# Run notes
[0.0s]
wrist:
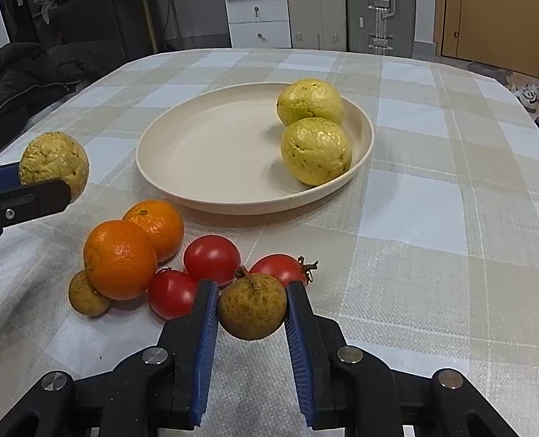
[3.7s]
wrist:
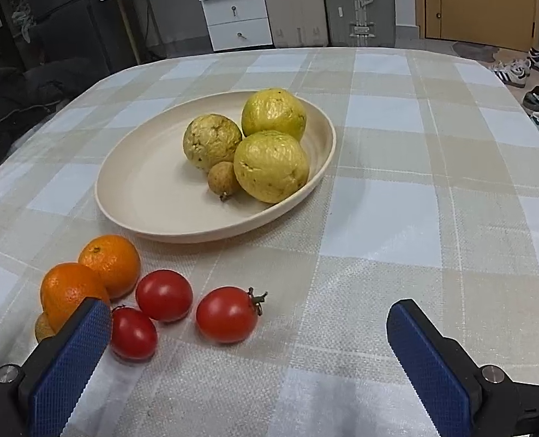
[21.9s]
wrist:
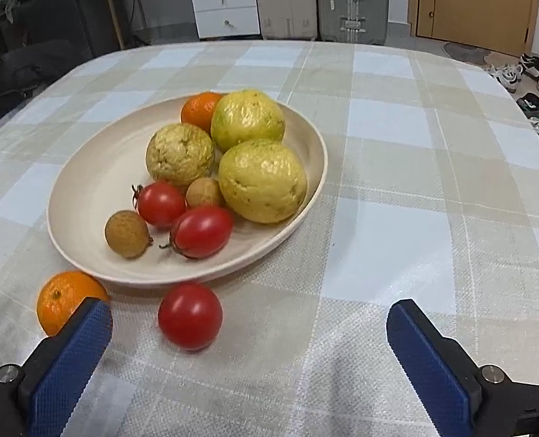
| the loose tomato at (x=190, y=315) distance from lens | 138 mm |
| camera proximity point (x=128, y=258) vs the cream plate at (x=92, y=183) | point (x=128, y=258) |
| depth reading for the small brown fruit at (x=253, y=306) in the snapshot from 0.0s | 100 mm |
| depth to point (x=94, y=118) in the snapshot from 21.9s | 336 mm |
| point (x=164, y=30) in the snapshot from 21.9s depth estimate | 2135 mm |
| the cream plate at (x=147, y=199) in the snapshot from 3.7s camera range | 257 mm |
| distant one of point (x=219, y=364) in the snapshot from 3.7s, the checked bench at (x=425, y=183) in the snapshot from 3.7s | the checked bench at (x=425, y=183) in the snapshot from 3.7s |
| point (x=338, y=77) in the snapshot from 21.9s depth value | 352 mm |
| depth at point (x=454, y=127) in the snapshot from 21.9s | 274 mm |
